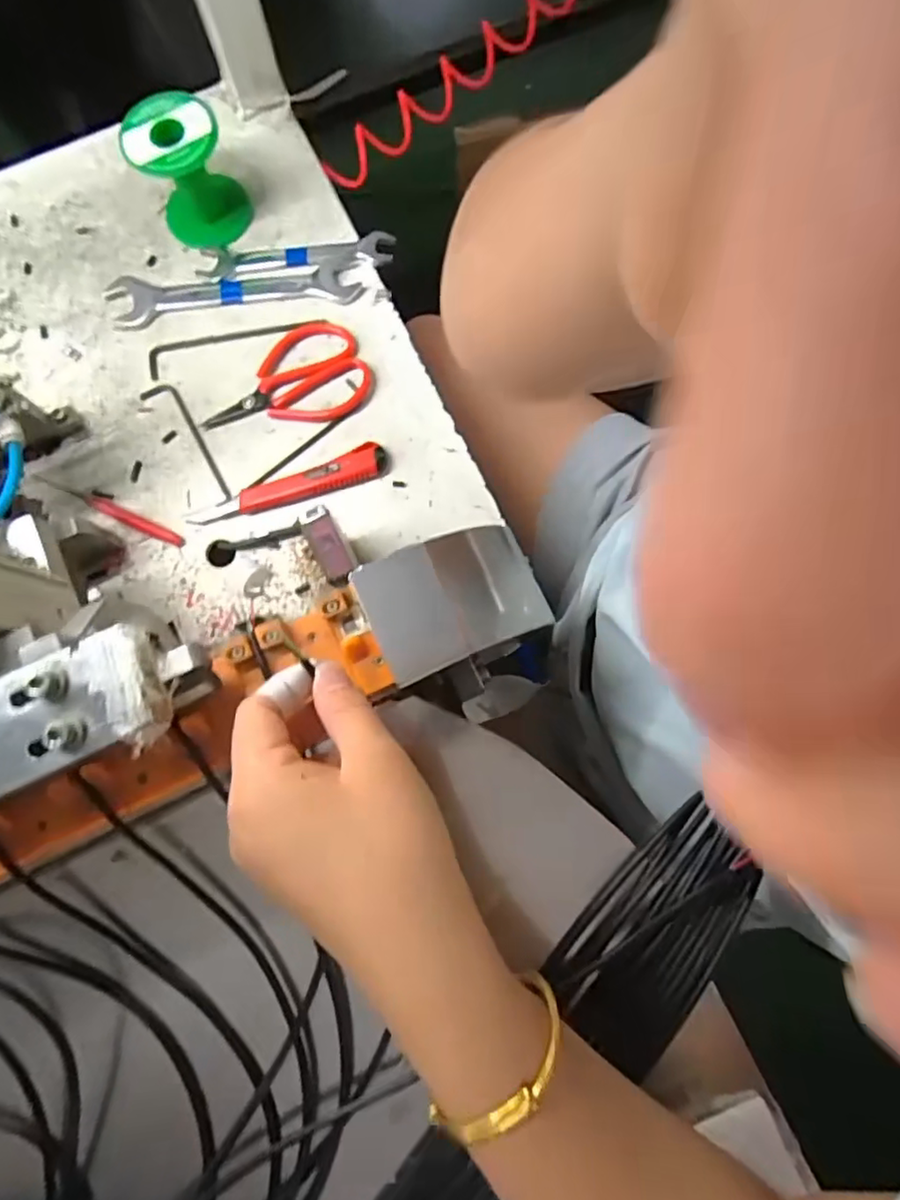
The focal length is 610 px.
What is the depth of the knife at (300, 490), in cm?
45.0
